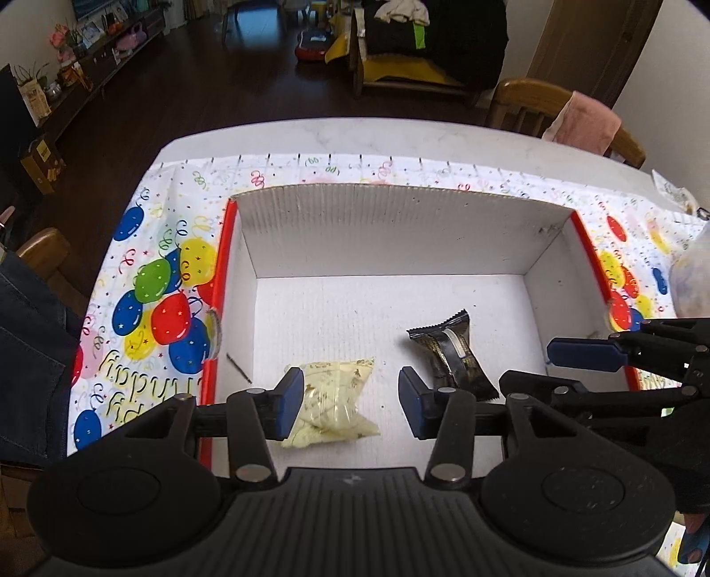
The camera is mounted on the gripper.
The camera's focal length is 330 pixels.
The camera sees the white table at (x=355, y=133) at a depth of 42 cm.
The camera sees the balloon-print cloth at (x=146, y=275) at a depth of 29 cm.
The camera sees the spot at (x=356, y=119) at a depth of 43 cm.
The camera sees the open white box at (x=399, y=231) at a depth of 26 cm.
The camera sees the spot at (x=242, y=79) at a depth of 184 cm.
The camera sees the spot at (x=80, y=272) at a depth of 39 cm.
